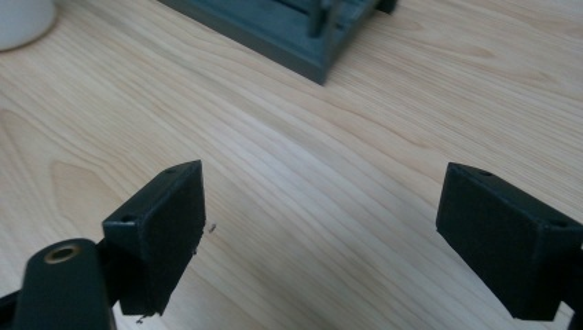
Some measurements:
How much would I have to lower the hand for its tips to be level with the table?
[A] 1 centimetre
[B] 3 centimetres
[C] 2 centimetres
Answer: B
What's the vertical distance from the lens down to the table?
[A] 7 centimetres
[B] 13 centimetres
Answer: B
